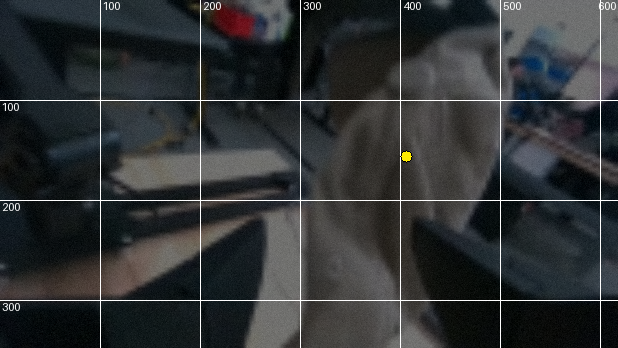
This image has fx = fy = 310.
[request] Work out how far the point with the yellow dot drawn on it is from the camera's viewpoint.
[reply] approximately 14 cm
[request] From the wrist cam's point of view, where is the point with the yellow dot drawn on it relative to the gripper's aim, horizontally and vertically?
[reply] 3 cm right / 2 cm up
